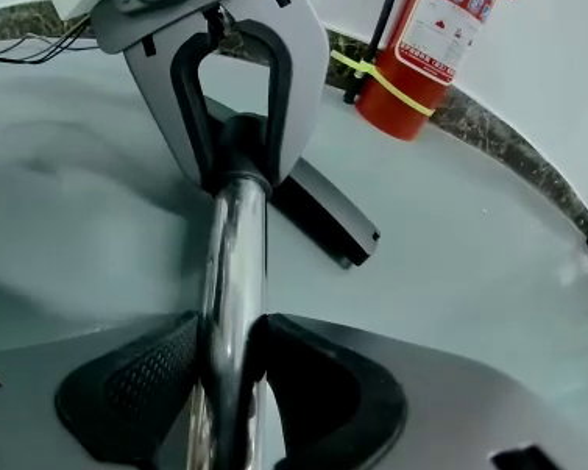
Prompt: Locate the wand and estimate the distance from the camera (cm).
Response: <236, 263>, 11.4 centimeters

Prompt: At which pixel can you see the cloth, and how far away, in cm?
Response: I can't see the cloth here.

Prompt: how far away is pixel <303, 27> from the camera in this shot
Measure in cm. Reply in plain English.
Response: That's 9.0 centimeters.

